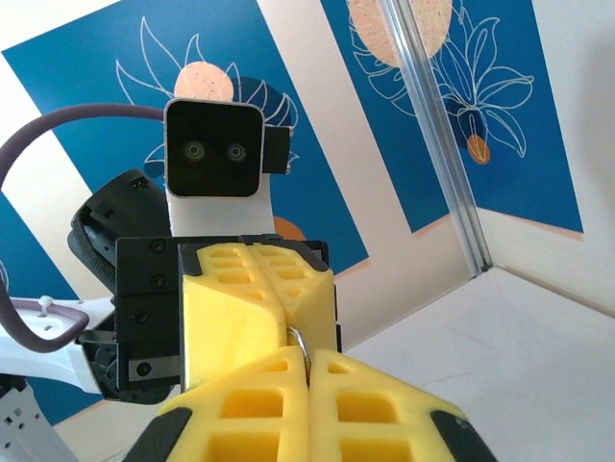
Prompt: How distant is point <18, 397> from point <571, 43>? Measure in millimetres. Digits only.
Response: 729

Prompt: quick check: point <18, 397> or point <260, 372> closer to cam?
Response: point <260, 372>

Prompt: Of point <304, 352> and point <251, 91>, which lies nearer to the camera?
Response: point <304, 352>

Prompt: Please estimate how far point <260, 372> lies from point <251, 91>. Measure in millimetres. Digits only.
Response: 678

Prompt: Is the camera closer to point <344, 19> than to point <571, 43>? Return a boolean.
Response: False

Prompt: What is the distance between the camera and point <452, 138>? Measure in millimetres. Digits only.
Response: 759

Prompt: What's the as-the-crow-flies distance from point <452, 138> to point <344, 19>? Measure in millimetres. Digits only.
Response: 309

